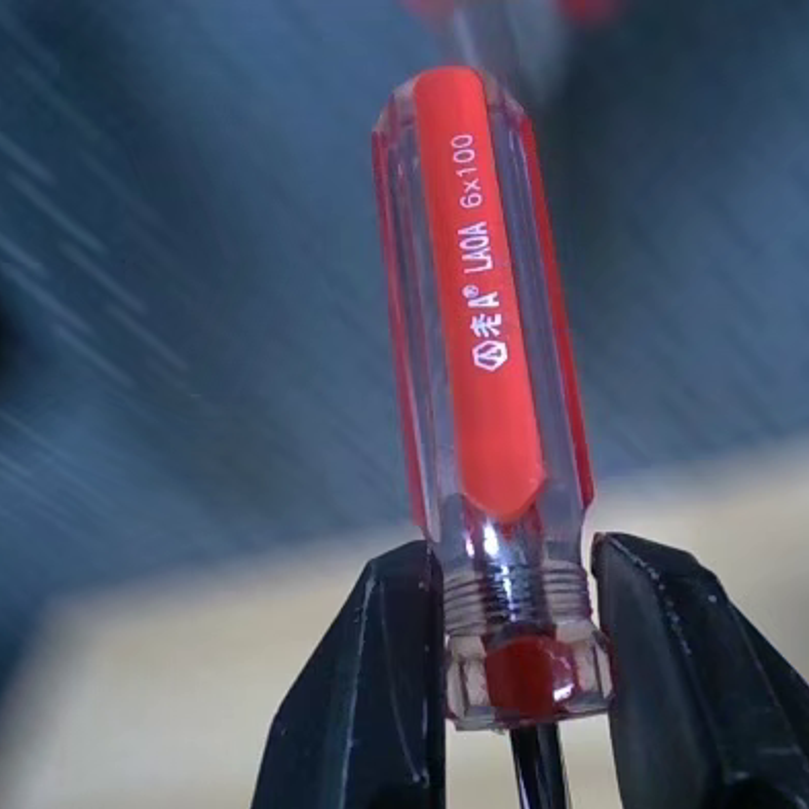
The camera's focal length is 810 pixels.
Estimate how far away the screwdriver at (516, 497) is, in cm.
10.8
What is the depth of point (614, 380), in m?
0.286
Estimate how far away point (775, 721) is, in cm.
6.8
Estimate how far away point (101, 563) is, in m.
0.392
